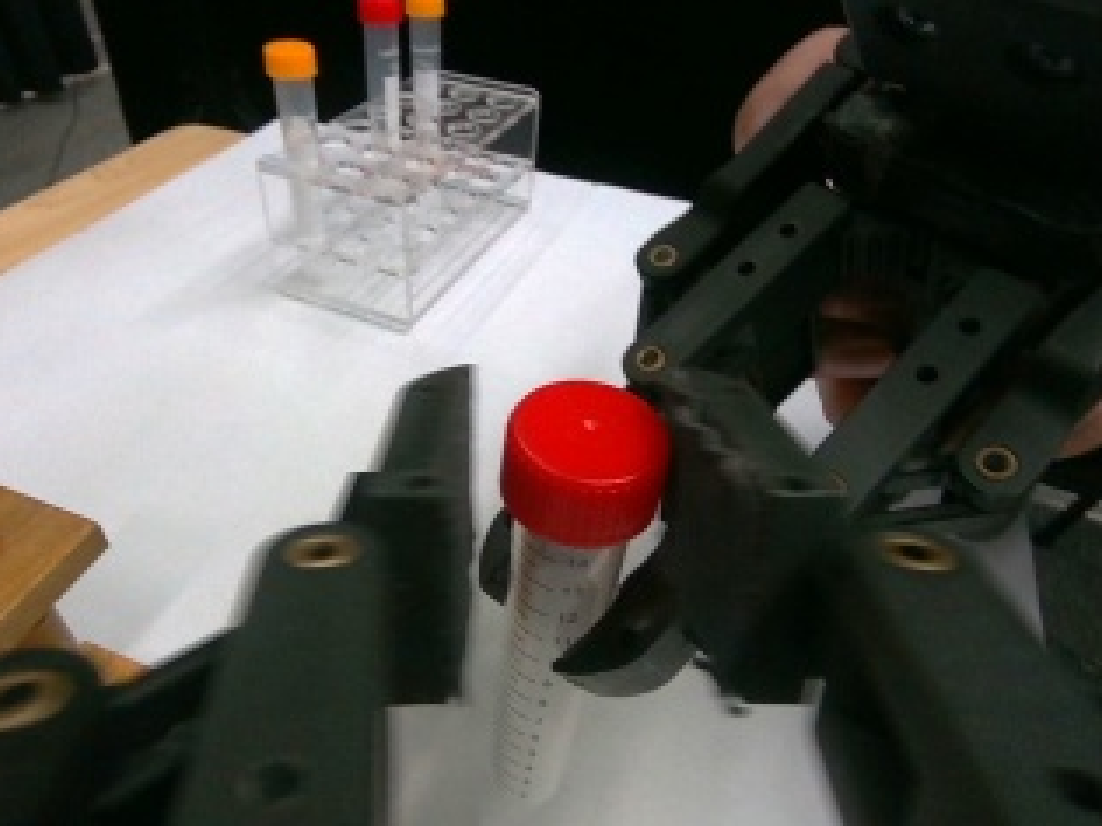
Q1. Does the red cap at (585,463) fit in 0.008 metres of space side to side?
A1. no

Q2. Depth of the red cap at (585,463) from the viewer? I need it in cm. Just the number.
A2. 8.6

